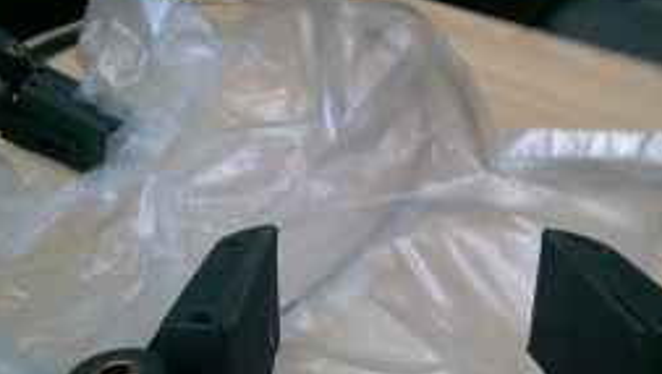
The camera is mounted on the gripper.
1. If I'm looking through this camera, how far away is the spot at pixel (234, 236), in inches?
about 4.0in
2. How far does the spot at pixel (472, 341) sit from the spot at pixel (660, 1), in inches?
about 74.7in
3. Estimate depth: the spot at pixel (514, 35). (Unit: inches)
about 19.2in
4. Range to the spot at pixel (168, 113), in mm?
about 207mm
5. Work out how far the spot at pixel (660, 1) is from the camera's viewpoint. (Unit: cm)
about 176.9cm
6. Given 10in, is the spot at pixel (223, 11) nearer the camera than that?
no
